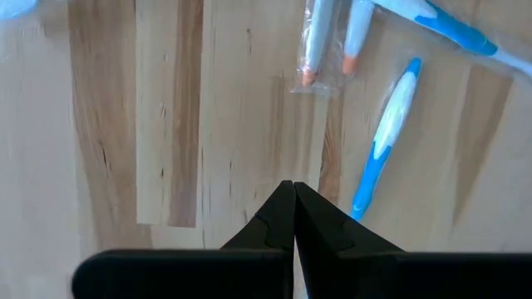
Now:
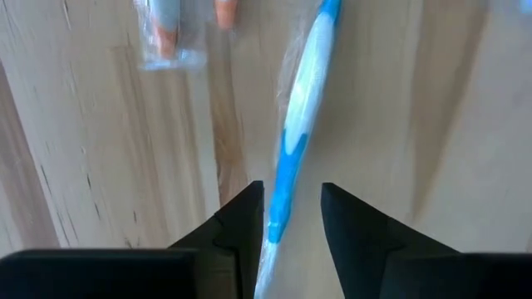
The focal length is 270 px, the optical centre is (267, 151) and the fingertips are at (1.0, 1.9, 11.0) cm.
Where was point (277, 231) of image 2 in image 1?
[358, 214]
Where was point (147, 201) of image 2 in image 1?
[267, 184]
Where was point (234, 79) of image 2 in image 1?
[345, 105]
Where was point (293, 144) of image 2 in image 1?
[380, 152]
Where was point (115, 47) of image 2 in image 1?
[274, 77]
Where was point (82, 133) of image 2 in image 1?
[236, 130]
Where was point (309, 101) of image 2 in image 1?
[394, 126]
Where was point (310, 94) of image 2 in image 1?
[395, 122]
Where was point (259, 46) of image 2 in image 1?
[364, 87]
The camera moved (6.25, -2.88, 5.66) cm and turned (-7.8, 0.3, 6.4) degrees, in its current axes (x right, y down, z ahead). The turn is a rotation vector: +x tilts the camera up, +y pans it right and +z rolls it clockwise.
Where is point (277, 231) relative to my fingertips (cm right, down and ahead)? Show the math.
In image 1: (358, 214)
Lens distortion: small
Without the rotation = (358, 214) rotated by (7.8, -0.3, -6.4) degrees = (359, 166)
Disparity in x = 359 − 277 = 82 px
Pixels from centre = 359 − 267 = 92 px
Depth = (focal length × move right − pixels from centre × move ahead) / disparity = (270 × 6.25 − 92 × 5.66) / 82 = (1687.5 − 520.72) / 82 = 1166.78 / 82 = 14.2 cm
Right of the camera = (x − centre x) × depth / focal length = (277 − 267) × 14.2 / 270 = 0.5 cm
Down from the camera = (y − centre y) × depth / focal length = (231 − 151) × 14.2 / 270 = 4.2 cm
Offset = (right, down, depth) − fingertips = (0.5, 4.2, 14.2) − (1.0, 1.9, 11.0) = (-0.5, 2.3, 3.2) cm
Is that point where the fingertips would close? no
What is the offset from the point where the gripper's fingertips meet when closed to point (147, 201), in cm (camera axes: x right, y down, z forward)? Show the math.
In image 1: (267, 184)
Lens distortion: small
Without the rotation = (267, 184) rotated by (7.8, -0.3, -6.4) degrees = (267, 147)
Disparity in x = 267 − 147 = 120 px
Pixels from centre = 267 − 267 = 0 px
Depth = (focal length × move right − pixels from centre × move ahead) / disparity = (270 × 6.25 − 0 × 5.66) / 120 = (1687.5 − 0) / 120 = 1687.5 / 120 = 14.1 cm
Right of the camera = (x − centre x) × depth / focal length = (147 − 267) × 14.1 / 270 = -6.3 cm
Down from the camera = (y − centre y) × depth / focal length = (201 − 151) × 14.1 / 270 = 2.6 cm
Offset = (right, down, depth) − fingertips = (-6.3, 2.6, 14.1) − (1.0, 1.9, 11.0) = (-7.3, 0.7, 3.1) cm
Is that point where the fingertips would close? no
